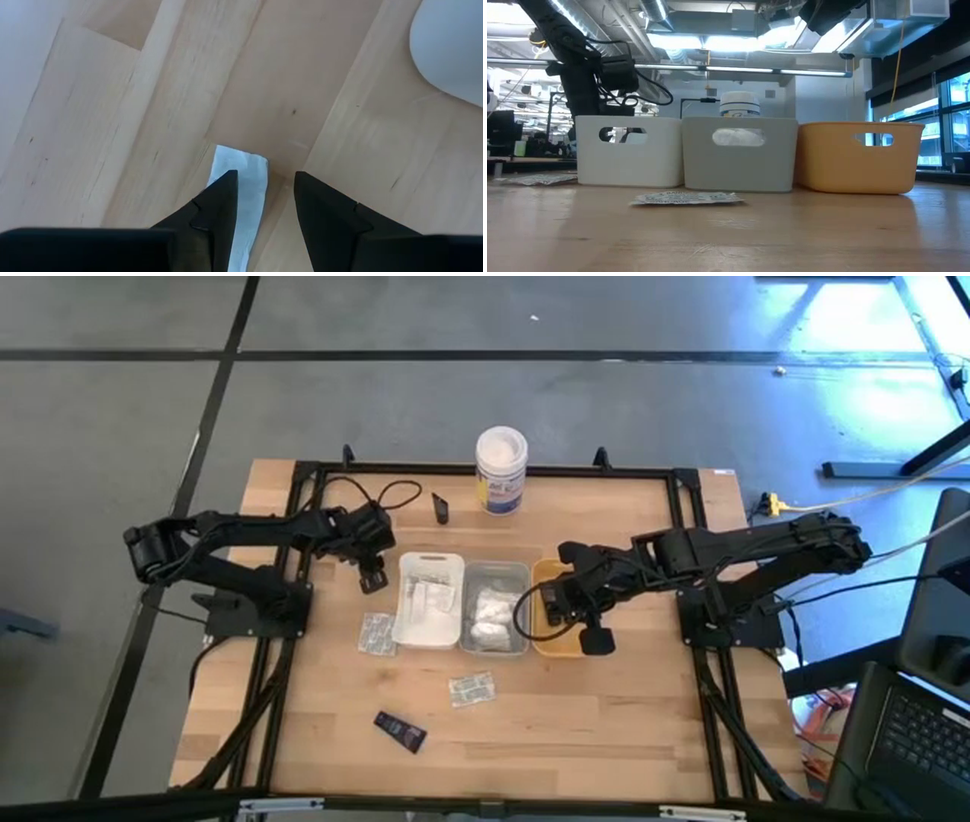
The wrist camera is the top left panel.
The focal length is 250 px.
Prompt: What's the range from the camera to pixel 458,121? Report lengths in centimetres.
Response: Approximately 10.2 cm

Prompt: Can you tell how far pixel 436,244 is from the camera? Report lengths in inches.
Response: Approximately 1.5 in

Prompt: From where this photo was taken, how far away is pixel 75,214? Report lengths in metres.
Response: Approximately 0.126 m

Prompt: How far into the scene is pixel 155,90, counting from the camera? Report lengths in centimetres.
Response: Approximately 12.0 cm

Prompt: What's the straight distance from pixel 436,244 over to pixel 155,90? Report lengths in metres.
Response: Approximately 0.116 m

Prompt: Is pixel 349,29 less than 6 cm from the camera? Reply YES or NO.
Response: NO

